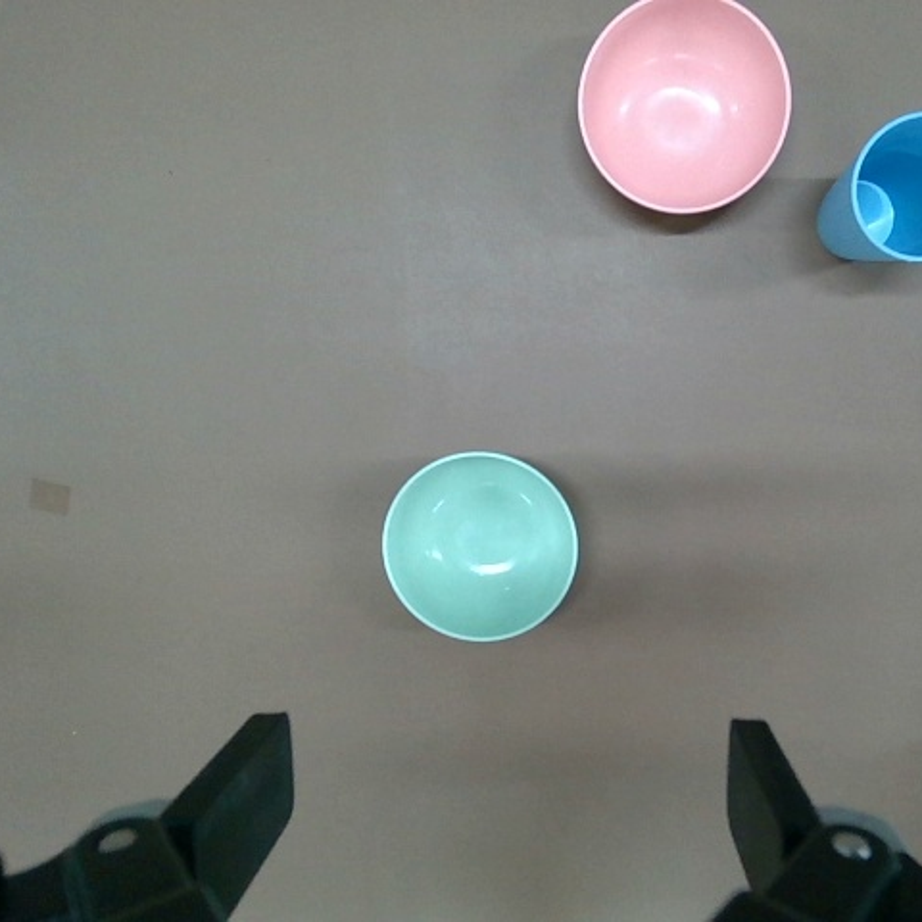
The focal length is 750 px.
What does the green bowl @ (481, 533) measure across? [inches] Roughly 5.4 inches.
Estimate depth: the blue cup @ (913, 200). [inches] Roughly 19.7 inches.
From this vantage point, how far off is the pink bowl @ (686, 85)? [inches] Roughly 19.8 inches.
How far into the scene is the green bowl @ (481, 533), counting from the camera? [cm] Roughly 55.9 centimetres.
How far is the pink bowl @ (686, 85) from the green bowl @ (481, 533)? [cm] Roughly 34.7 centimetres.
